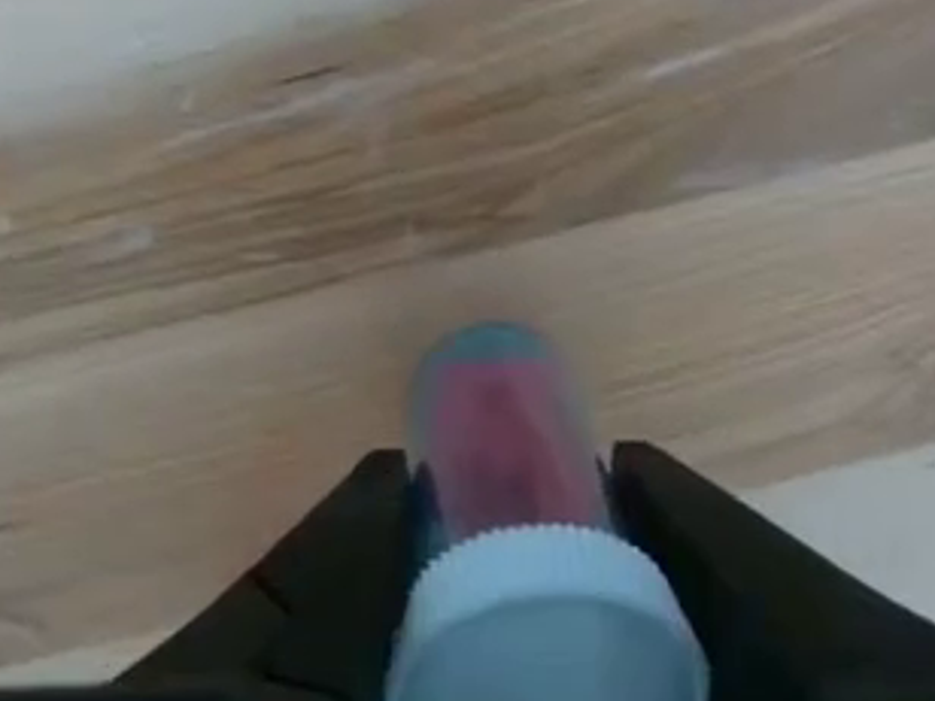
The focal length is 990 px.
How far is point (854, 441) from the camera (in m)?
0.140
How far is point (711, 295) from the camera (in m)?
0.132
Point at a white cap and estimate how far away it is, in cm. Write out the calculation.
Pixel: (544, 678)
Edge pixels: (390, 688), (705, 688)
Span in the image = 705 - 390 = 315 px
Actual span ≈ 2.2 cm
Distance from the camera = focal length × actual span / span in the image = 990 × 2.2 / 315 = 6.9 cm
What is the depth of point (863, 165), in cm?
12.7
